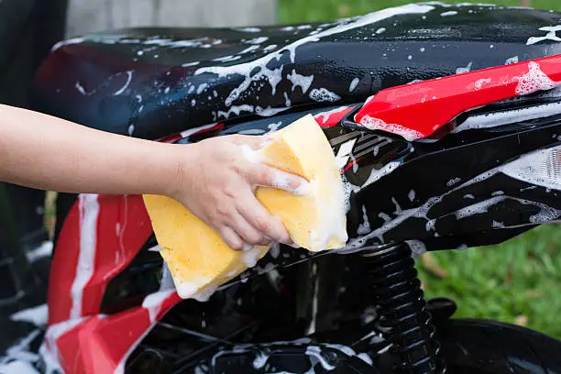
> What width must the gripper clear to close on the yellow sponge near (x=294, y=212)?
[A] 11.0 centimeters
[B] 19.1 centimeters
A
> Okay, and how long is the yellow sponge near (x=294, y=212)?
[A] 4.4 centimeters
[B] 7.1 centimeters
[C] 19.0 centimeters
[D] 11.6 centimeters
C
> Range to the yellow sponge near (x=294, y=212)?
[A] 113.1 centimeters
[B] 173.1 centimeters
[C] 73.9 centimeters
A
